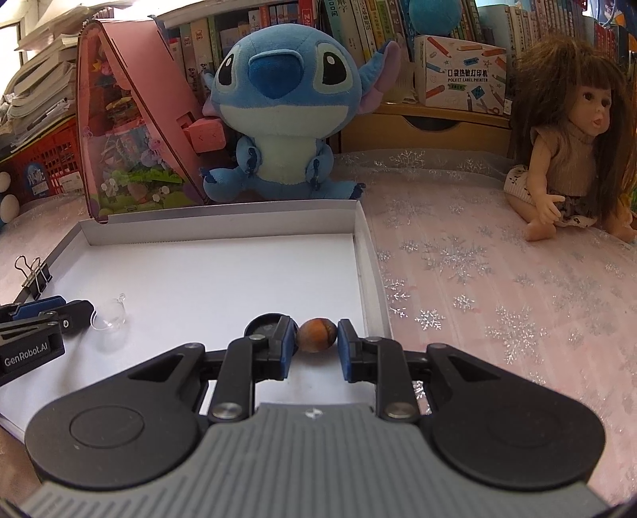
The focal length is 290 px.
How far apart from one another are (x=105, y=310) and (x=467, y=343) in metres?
0.263

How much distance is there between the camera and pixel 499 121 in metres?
0.302

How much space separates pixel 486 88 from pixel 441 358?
36.9 centimetres

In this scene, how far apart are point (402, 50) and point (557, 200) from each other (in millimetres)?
270

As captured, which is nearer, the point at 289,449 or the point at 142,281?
the point at 289,449

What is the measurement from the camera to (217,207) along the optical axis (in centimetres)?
24.6

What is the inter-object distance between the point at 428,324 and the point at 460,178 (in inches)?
8.80

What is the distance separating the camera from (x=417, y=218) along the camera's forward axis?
0.881ft

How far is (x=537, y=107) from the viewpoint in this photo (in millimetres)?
221

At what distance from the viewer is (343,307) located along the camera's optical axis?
0.190m

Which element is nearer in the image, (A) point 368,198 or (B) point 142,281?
(B) point 142,281

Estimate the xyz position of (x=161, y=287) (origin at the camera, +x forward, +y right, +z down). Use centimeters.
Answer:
(21.2, -12.2, 2.7)

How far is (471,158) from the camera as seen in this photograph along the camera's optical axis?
32.6 cm

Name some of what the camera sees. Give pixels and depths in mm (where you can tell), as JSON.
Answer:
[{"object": "blue Stitch plush", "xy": [279, 107], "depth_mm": 227}, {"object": "black round cap", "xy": [262, 322], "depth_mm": 177}, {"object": "doll", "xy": [565, 135]}, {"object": "clear plastic half-sphere", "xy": [109, 316]}, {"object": "shallow white box lid", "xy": [219, 223], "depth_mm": 249}, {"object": "brown hazelnut", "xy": [317, 334], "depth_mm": 136}]

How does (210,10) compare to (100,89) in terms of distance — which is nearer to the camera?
(100,89)

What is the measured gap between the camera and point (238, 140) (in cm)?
28.7

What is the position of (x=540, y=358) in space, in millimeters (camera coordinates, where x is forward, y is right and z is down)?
(142, 147, 68)

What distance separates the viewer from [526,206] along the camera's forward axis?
25.0 cm
